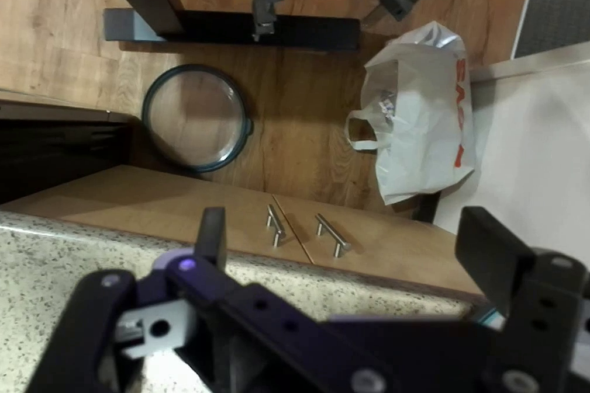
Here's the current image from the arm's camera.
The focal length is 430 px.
Please work out how wide the dark-rimmed round lid is.
0.296 m.

Tell me how far into the scene the dark-rimmed round lid sits, measured from the camera.
1.264 m.

In this picture, how far from the camera is the white bag?
1.024 m.

